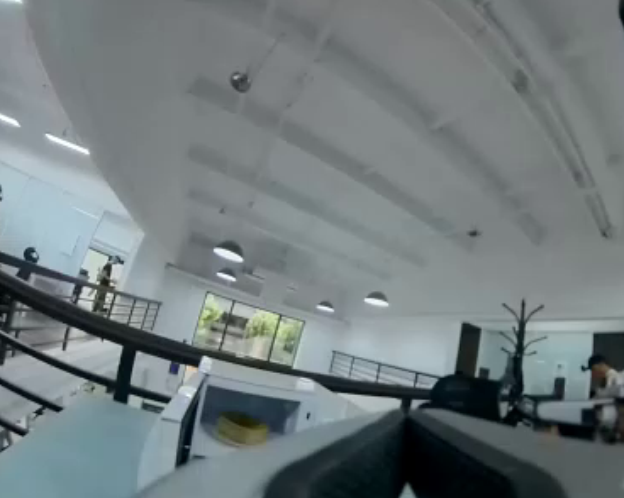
I'd like the distance from the camera to the spot at pixel [558, 173].
Options: 3.45 m | 1.53 m | 2.30 m
2.30 m
How far apart, point to point, are the spot at pixel [292, 249] and the spot at pixel [382, 170]?
Options: 3.46 m | 1.96 m | 1.10 m
3.46 m
From the camera, how far is the spot at pixel [178, 280]?
Options: 3.93 m | 6.73 m
6.73 m
2 m: is the spot at pixel [545, 293] farther than that from the camera?
Options: No | Yes
Yes
Which one is closer to the lens, the spot at pixel [563, 422] or the spot at pixel [292, 249], in this image?
Options: the spot at pixel [563, 422] | the spot at pixel [292, 249]
the spot at pixel [563, 422]
Tell me the distance from the viewpoint to the spot at pixel [382, 170].
Options: 0.85 m | 1.82 m | 3.91 m | 0.40 m
3.91 m
Along the viewing direction, how far away is the spot at pixel [334, 126]?
Options: 3.46 m | 6.56 m | 1.83 m | 0.96 m
3.46 m
